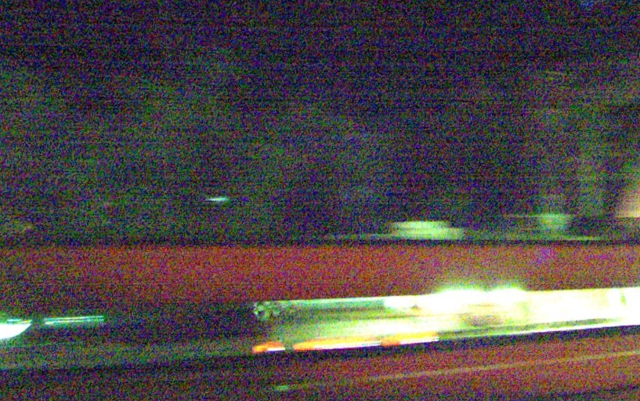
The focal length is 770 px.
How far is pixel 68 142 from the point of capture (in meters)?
25.5

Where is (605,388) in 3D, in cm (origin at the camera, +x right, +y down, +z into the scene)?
(100, 63, 258)

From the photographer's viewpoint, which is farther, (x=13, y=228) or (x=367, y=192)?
(x=367, y=192)

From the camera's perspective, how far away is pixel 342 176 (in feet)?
111

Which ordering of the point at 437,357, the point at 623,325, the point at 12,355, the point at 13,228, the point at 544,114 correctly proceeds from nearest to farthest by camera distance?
the point at 12,355, the point at 437,357, the point at 623,325, the point at 13,228, the point at 544,114

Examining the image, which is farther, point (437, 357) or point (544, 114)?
point (544, 114)

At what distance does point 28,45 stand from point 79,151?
201ft

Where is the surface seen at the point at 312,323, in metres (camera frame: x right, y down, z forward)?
(-0.02, 0.46, 3.02)

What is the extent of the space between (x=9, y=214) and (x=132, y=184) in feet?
13.1

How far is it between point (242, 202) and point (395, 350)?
26.5m

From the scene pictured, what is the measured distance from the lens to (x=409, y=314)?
2.50 m

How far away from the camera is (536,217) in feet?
128

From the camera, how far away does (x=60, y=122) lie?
26394 millimetres

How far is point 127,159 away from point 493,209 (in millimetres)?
24282

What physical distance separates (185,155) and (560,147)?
16280 mm

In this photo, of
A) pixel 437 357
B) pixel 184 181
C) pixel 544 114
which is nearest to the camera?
pixel 437 357

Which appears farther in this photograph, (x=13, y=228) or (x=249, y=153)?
(x=249, y=153)

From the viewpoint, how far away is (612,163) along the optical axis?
41475 mm

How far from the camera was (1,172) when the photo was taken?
27.4 metres

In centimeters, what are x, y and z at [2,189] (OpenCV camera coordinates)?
(-1067, -32, 2791)

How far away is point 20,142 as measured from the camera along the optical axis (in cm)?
2721

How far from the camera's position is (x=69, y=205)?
2644cm

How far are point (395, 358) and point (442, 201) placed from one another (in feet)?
110
